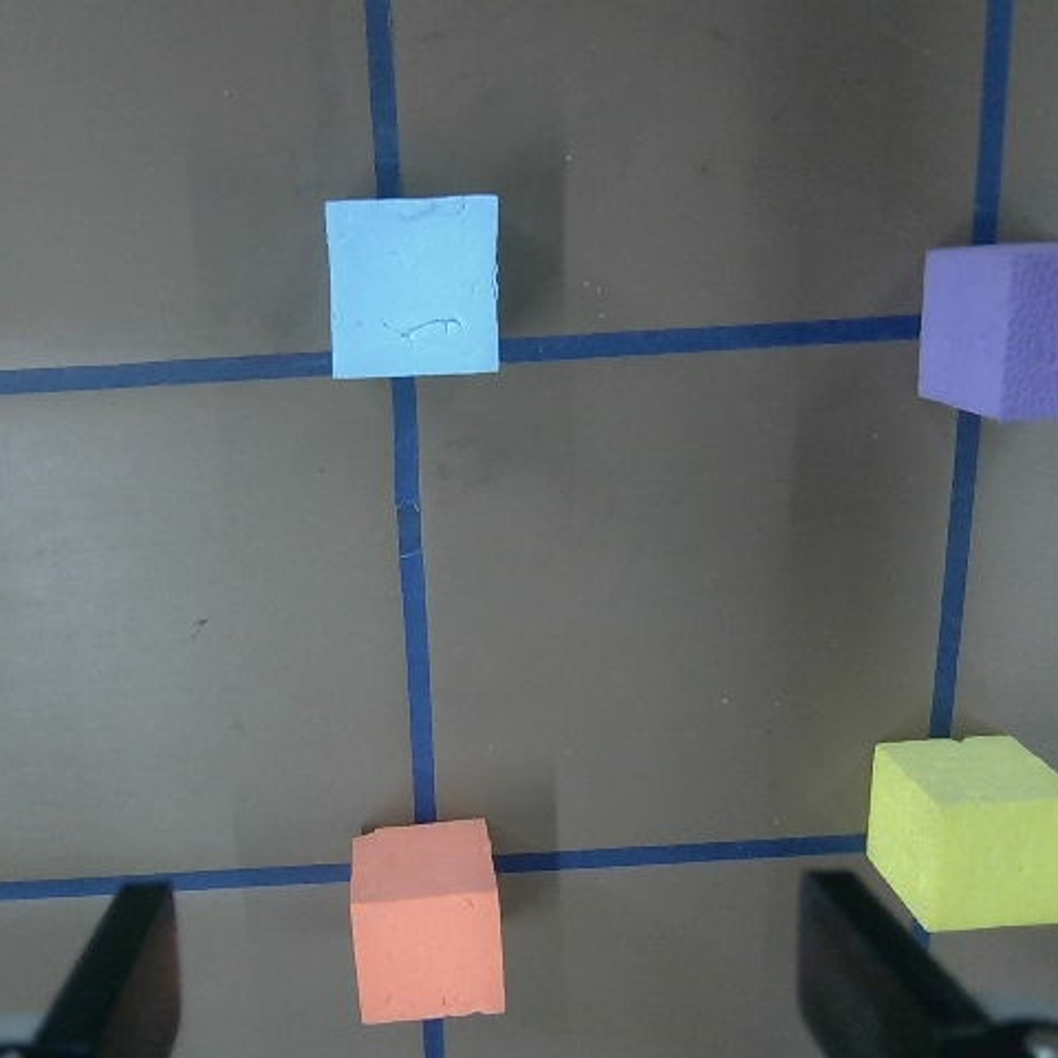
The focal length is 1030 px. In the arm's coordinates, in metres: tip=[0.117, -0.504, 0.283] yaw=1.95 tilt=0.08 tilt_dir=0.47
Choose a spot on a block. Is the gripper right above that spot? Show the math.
Block: pixel (428, 946)
Going straight down, the gripper lands at: (429, 535)
Offset right in the image ≈ -0.004 m
Offset up in the image ≈ -0.164 m
Image right, in the arm's axes = (cos(yaw), sin(yaw)) = (cos(1.95), sin(1.95)) = (-0.370, 0.929)
Image up, in the arm's axes = (-sin(yaw), cos(yaw)) = (-0.929, -0.370)
Move = offset right × image right + offset up × image up = -0.004 × (-0.370, 0.929) + (-0.164) × (-0.929, -0.370) = (0.154, 0.057) m
New position = tip + move = (0.117, -0.504) + (0.154, 0.057) = (0.271, -0.447) m
Distance to move = √(0.154² + 0.057²) = 0.164 m
Lined up (within 0.02 m)? 0.164 ≥ 0.02, so no
